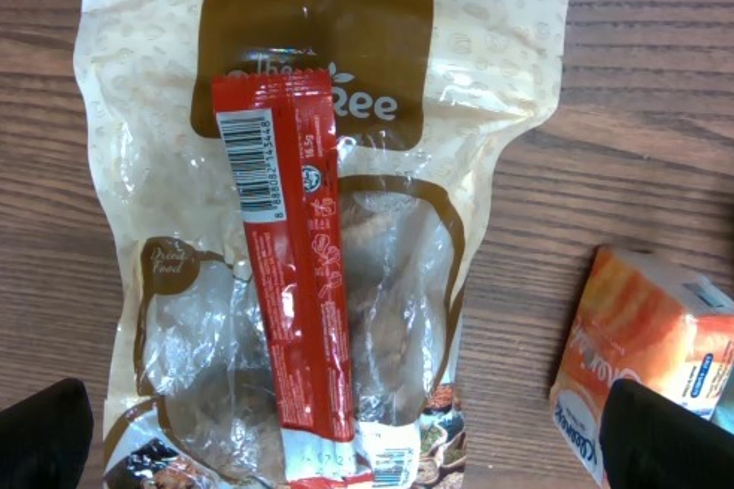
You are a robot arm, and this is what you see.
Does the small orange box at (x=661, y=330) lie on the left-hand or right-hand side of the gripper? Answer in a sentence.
The answer is right.
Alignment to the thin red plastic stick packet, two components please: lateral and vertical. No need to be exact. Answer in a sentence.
Move 1 in left and 2 in up to align with the thin red plastic stick packet.
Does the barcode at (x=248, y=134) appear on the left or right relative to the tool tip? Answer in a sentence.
I'm going with left.
